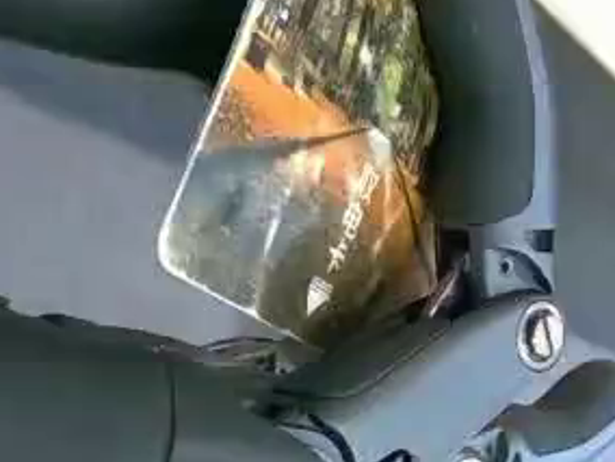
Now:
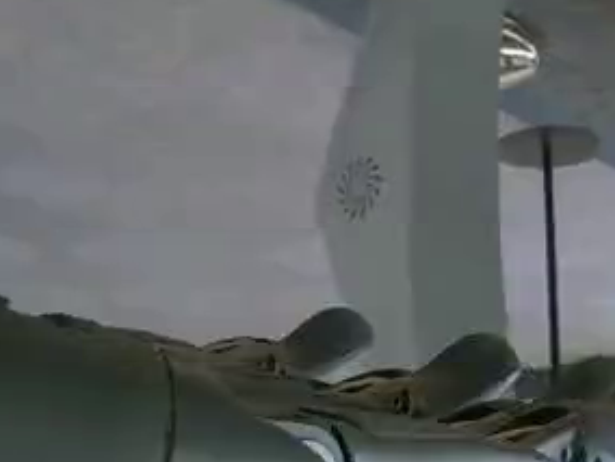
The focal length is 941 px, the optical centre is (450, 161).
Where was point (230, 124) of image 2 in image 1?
[129, 294]
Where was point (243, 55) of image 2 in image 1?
[142, 217]
